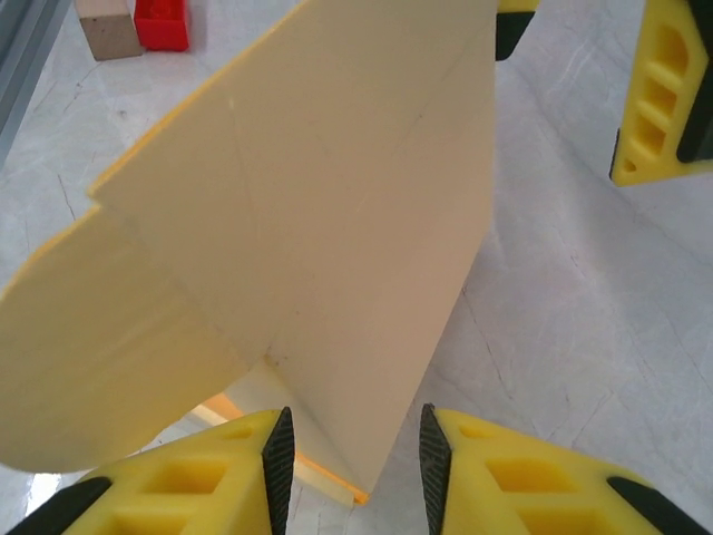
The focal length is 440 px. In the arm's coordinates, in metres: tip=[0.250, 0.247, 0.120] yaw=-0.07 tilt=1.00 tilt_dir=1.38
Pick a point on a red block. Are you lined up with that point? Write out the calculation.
Red block: at (162, 26)
Where the gripper would land, going straight down: (309, 478)
Gap right in the picture ≈ -0.112 m
Gap up in the picture ≈ 0.266 m
Picture right, in the arm's axes = (cos(yaw), sin(yaw)) = (cos(-0.07), sin(-0.07)) = (0.998, -0.070)
Picture up, in the arm's axes = (-sin(yaw), cos(yaw)) = (0.070, 0.998)
Move = gap right · picture right + gap up · picture up = -0.112 · (0.998, -0.070) + 0.266 · (0.070, 0.998) = (-0.093, 0.273) m
New position = tip + move = (0.250, 0.247) + (-0.093, 0.273) = (0.157, 0.520) m
Length of the move = √((-0.093)² + 0.273²) = 0.288 m
Lined up (within 0.02 m)? 0.288 ≥ 0.02, so no
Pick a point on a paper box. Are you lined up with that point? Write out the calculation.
Paper box: at (333, 201)
Where the gripper would land, going straight down: (309, 478)
Gap right in the picture ≈ -0.009 m, ignoring height (the point only appears right of the landing spot because of the viewpoint)
Gap up in the picture ≈ 0.042 m
Picture right, in the arm's axes = (cos(yaw), sin(yaw)) = (cos(-0.07), sin(-0.07)) = (0.998, -0.070)
Picture up, in the arm's axes = (-sin(yaw), cos(yaw)) = (0.070, 0.998)
Move = gap right · picture right + gap up · picture up = -0.009 · (0.998, -0.070) + 0.042 · (0.070, 0.998) = (-0.006, 0.043) m
New position = tip + move = (0.250, 0.247) + (-0.006, 0.043) = (0.244, 0.290) m
Length of the move = √((-0.006)² + 0.043²) = 0.043 m
Lined up (within 0.02 m)? 0.043 ≥ 0.02, so no
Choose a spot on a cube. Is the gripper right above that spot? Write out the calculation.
Cube: at (108, 28)
Where the gripper would land, going straight down: (309, 478)
Gap right in the picture ≈ -0.142 m
Gap up in the picture ≈ 0.256 m
Picture right, in the arm's axes = (cos(yaw), sin(yaw)) = (cos(-0.07), sin(-0.07)) = (0.998, -0.070)
Picture up, in the arm's axes = (-sin(yaw), cos(yaw)) = (0.070, 0.998)
Move = gap right · picture right + gap up · picture up = -0.142 · (0.998, -0.070) + 0.256 · (0.070, 0.998) = (-0.124, 0.265) m
New position = tip + move = (0.250, 0.247) + (-0.124, 0.265) = (0.126, 0.512) m
Length of the move = √((-0.124)² + 0.265²) = 0.293 m
Lined up (within 0.02 m)? 0.293 ≥ 0.02, so no
